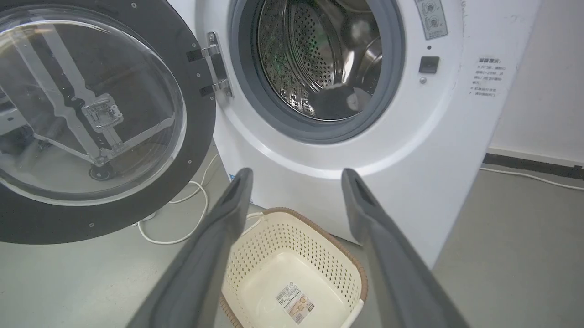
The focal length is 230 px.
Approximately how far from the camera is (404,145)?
386mm

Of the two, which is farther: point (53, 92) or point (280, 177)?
point (280, 177)

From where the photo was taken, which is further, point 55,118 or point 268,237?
point 268,237

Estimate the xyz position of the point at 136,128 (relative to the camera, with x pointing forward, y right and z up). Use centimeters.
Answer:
(40.8, -28.4, 6.2)

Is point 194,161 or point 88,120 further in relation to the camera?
point 194,161

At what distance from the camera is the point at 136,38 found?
1.190 feet

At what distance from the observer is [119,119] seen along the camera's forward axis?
381 mm

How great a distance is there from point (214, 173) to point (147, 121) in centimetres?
61.2

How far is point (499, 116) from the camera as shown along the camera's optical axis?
28.0 centimetres

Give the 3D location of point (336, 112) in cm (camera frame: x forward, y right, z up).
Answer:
(54.3, 11.2, 12.0)

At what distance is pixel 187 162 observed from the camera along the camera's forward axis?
1.644 ft

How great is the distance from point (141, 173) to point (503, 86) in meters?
0.598

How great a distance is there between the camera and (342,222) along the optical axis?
0.574 metres

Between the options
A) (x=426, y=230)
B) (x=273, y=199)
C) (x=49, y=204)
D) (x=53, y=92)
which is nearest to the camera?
(x=53, y=92)

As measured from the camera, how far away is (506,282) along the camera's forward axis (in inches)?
19.30

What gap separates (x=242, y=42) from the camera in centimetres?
45.7

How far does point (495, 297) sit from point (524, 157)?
21.10 inches

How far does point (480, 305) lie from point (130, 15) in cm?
88.2

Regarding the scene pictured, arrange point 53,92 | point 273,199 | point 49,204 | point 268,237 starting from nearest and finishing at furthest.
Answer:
point 53,92, point 49,204, point 268,237, point 273,199

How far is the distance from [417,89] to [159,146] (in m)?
0.478

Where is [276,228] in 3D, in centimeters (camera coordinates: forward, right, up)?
(59.8, -3.5, -17.9)

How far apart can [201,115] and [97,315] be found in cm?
60.4

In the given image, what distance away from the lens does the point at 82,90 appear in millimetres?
329
